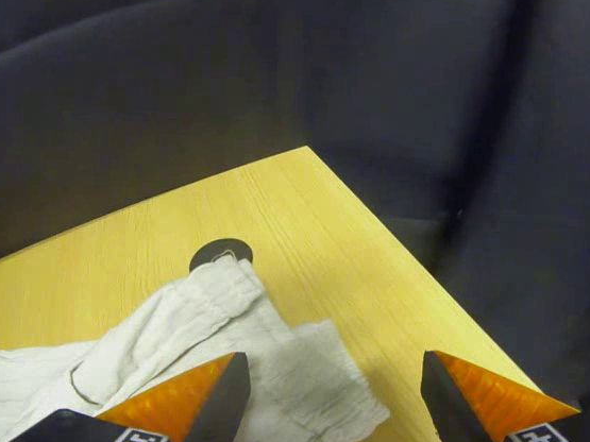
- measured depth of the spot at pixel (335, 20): 25 cm.
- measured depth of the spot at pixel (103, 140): 26 cm.
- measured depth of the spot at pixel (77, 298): 25 cm.
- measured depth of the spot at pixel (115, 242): 30 cm.
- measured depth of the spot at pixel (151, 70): 23 cm.
